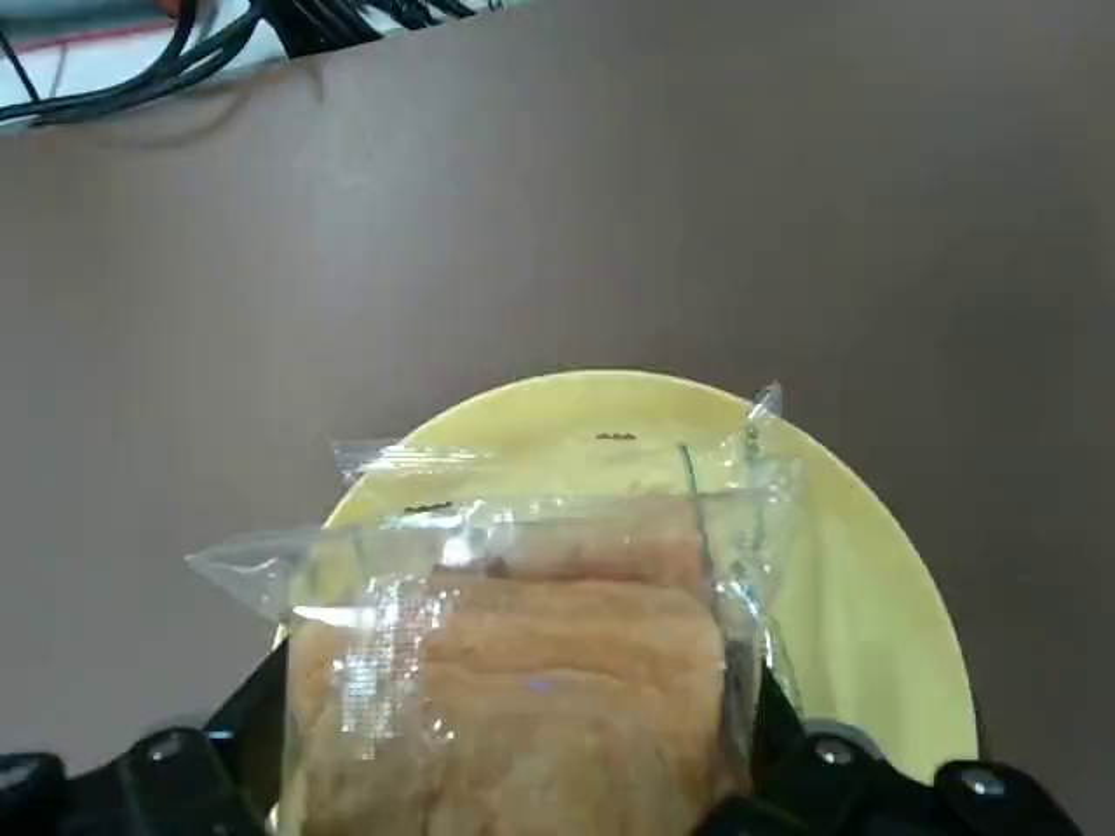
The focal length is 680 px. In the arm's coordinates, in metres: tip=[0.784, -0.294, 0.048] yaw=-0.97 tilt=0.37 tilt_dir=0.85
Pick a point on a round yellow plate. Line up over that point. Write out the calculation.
Round yellow plate: at (873, 594)
Spot straight below the gripper: (524, 646)
Gap right in the image ≈ 0.090 m
Gap up in the image ≈ 0.011 m
Image right, in the arm's axes = (cos(yaw), sin(yaw)) = (cos(-0.97), sin(-0.97)) = (0.565, -0.825)
Image up, in the arm's axes = (-sin(yaw), cos(yaw)) = (0.825, 0.565)
Move = gap right * image right + gap up * image up = 0.090 * (0.565, -0.825) + 0.011 * (0.825, 0.565) = (0.060, -0.068) m
New position = tip + move = (0.784, -0.294) + (0.060, -0.068) = (0.844, -0.362) m
Length of the move = sqrt(0.060^2 + (-0.068)^2) = 0.091 m
Lined up already (within 0.02 m)? 0.091 >= 0.02, so no
